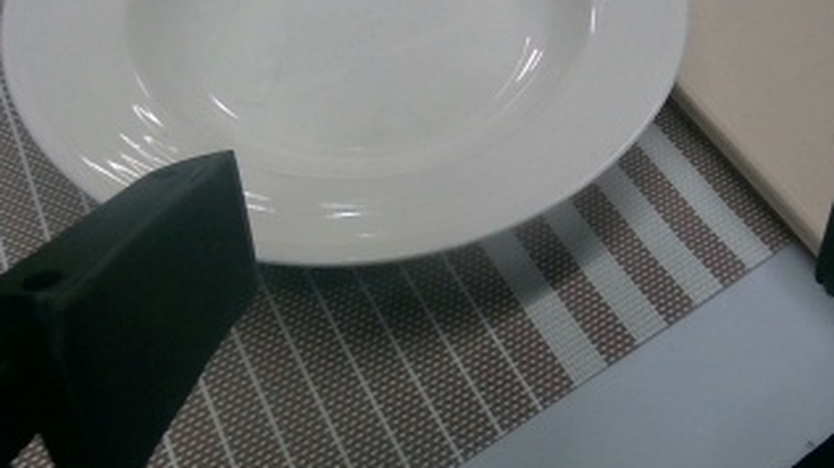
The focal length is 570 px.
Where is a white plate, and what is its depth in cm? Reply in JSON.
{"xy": [335, 67], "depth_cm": 20.2}
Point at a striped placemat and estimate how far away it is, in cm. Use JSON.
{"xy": [374, 393], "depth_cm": 15.7}
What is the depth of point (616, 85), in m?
0.174
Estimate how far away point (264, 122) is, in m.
0.190
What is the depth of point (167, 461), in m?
0.146
